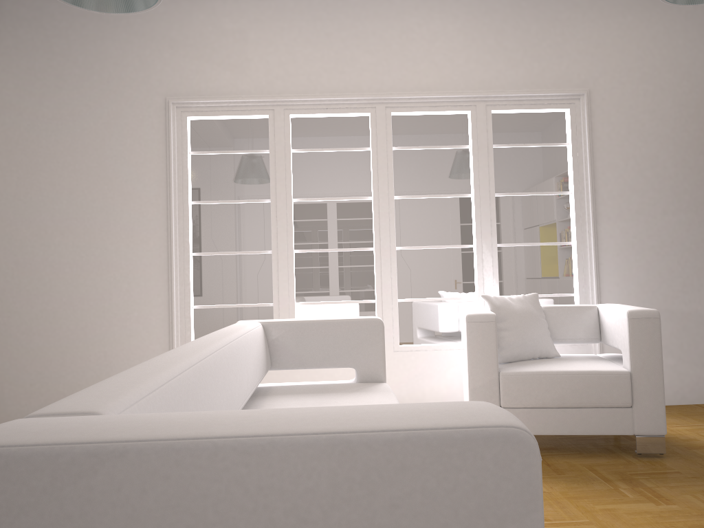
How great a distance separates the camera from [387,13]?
4.85 m

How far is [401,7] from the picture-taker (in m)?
4.86

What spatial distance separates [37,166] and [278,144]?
1.86 meters

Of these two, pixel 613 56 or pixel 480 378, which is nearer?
pixel 480 378

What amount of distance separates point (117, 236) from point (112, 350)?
87 cm

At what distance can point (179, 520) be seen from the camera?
31.5 inches

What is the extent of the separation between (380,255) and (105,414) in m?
3.82

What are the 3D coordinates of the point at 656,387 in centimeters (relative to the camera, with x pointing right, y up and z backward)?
(172, -77, -344)

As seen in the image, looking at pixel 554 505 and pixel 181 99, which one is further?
pixel 181 99

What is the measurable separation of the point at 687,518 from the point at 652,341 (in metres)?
1.10

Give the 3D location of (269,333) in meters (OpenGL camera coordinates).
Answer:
(-0.44, -0.43, -3.23)

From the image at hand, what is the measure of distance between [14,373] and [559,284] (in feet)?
14.0

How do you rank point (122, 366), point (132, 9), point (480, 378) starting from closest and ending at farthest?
1. point (132, 9)
2. point (480, 378)
3. point (122, 366)

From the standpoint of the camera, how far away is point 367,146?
4.85m

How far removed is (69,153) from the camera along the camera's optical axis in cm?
471

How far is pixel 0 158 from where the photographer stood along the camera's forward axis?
469 centimetres

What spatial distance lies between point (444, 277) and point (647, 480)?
212cm

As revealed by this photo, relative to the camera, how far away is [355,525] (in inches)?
31.8

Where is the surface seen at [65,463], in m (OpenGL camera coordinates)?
(-0.38, -0.28, -0.80)

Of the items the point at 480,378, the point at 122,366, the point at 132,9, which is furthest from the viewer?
the point at 122,366

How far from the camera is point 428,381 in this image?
4.72 m

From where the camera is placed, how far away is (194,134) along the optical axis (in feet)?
15.8

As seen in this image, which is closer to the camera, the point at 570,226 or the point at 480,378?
the point at 480,378
